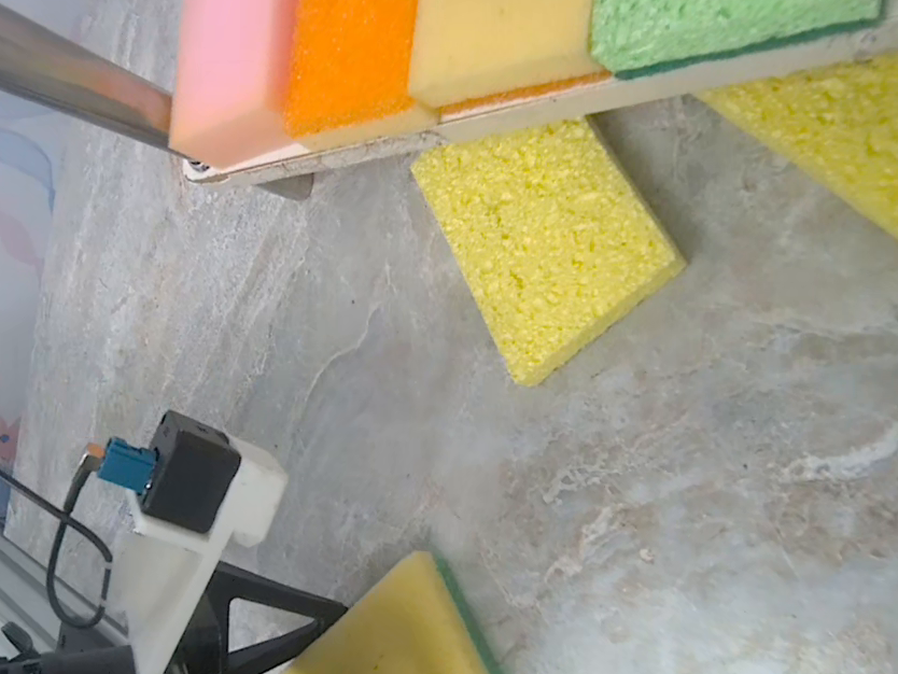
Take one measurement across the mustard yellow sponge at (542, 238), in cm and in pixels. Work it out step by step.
True span ~ 7.9 cm
Edges: (464, 277), (636, 192)
Apparent span = sqrt((636 - 464)**2 + (277 - 192)**2) = 192 px
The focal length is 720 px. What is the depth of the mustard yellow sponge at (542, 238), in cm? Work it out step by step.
Distance from the camera = focal length * true span / apparent span = 720 * 7.9 / 192 = 29.6 cm
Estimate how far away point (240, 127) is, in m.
0.32
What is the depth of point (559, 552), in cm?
29.9
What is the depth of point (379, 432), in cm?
37.1
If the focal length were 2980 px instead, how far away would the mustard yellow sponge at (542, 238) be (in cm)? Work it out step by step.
Distance from the camera = focal length * true span / apparent span = 2980 * 7.9 / 192 = 122.6 cm
